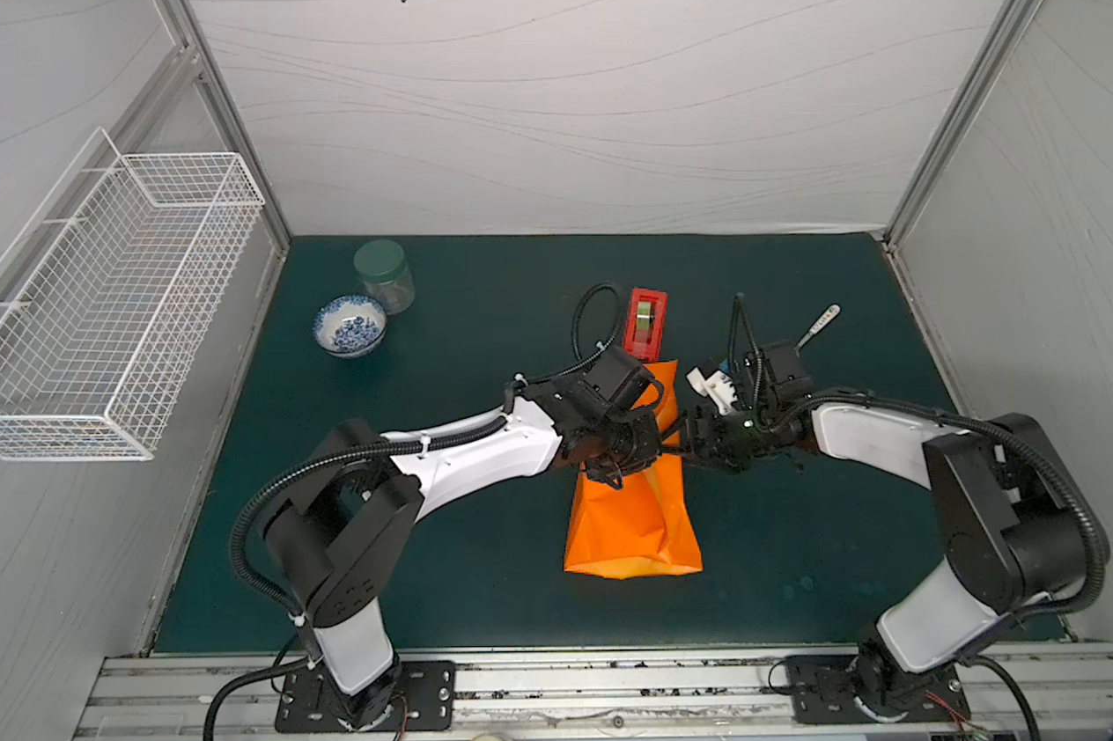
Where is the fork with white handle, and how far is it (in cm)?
(834, 310), 112.6 cm
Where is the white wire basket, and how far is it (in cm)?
(82, 336), 70.0 cm
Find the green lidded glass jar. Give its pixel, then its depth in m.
(383, 266), 1.055 m
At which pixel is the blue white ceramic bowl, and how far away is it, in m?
(349, 326), 1.094 m
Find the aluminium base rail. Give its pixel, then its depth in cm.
(1089, 686), 77.8 cm
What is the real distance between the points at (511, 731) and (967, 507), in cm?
56.5
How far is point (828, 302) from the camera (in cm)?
113.6
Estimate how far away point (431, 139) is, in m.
1.100
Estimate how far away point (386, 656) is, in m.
0.634
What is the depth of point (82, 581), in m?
0.746
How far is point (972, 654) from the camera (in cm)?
58.5
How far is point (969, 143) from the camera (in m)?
1.080
